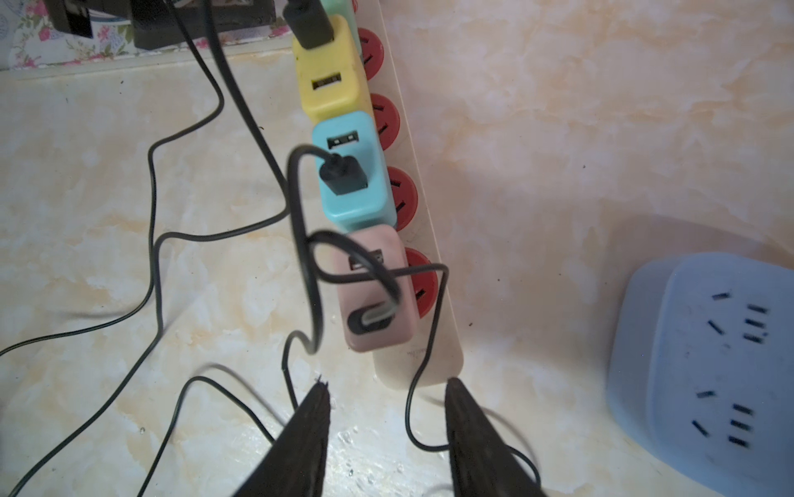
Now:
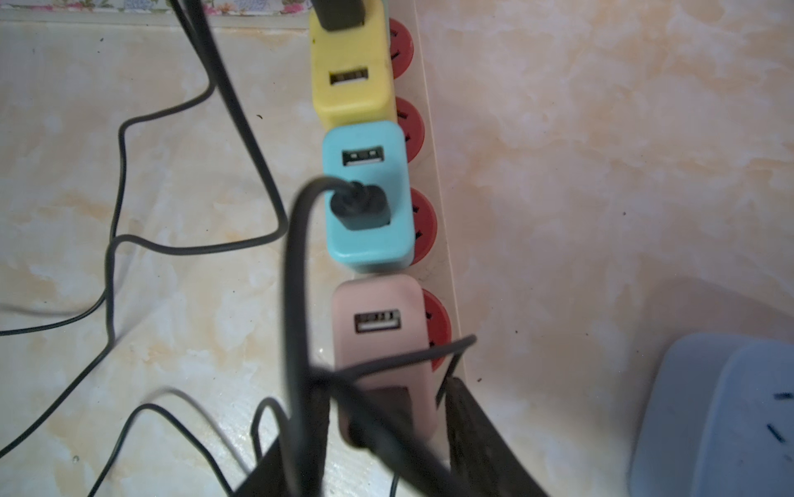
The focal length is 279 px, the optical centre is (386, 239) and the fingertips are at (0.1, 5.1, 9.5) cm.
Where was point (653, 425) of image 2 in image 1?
[621, 341]
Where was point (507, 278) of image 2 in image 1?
[485, 236]
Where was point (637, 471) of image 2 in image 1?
[612, 382]
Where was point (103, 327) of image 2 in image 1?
[153, 318]
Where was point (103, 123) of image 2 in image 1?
[131, 152]
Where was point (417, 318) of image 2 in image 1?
[396, 254]
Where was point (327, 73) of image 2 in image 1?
[310, 81]
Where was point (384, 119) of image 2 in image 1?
[357, 109]
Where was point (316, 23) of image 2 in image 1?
[297, 44]
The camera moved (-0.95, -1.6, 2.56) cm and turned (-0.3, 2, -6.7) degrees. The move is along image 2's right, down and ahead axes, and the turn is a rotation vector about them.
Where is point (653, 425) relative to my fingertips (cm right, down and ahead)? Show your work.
Same point in image 1: (621, 341)
Lens distortion: small, but non-square pixels can throw off triangulation
Depth by eye ≈ 12.9 cm
Right of the camera ≈ 12.4 cm
Down from the camera ≈ 8.0 cm
From the fingertips = (right, down, depth) - fingertips = (12.4, 8.0, 12.9) - (0.1, 5.1, 9.5) = (12.3, 2.9, 3.4) cm
If I closed now, would that point be between the fingertips? no
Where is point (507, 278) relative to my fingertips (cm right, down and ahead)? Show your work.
Same point in image 1: (485, 236)
Lens distortion: small
With the camera's turn undone = (485, 236) rotated by (0.3, -2, 6.7) degrees = (474, 245)
Parallax in x = 474 - 507 = -33 px
Pixels from centre = 474 - 386 = 88 px
Depth = (focal length * move right - pixels from centre * move ahead) / parallax = (279 * (-0.95) - 88 * 2.56) / (-33) = (-265.05 - 225.28) / (-33) = -490.33 / (-33) = 14.9 cm
Right of the camera ≈ 6.4 cm
Down from the camera ≈ 1.9 cm
From the fingertips = (right, down, depth) - fingertips = (6.4, 1.9, 14.9) - (0.1, 5.1, 9.5) = (6.3, -3.2, 5.4) cm
If I closed now, would that point be between the fingertips? no
